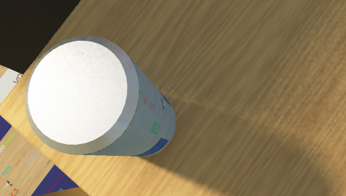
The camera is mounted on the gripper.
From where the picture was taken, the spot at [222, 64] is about 268 millimetres away.
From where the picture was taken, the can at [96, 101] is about 135 millimetres away.
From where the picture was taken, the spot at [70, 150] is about 136 millimetres away.
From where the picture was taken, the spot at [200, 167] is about 256 millimetres away.
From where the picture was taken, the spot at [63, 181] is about 1036 millimetres away.
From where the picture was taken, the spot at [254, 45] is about 267 millimetres away.
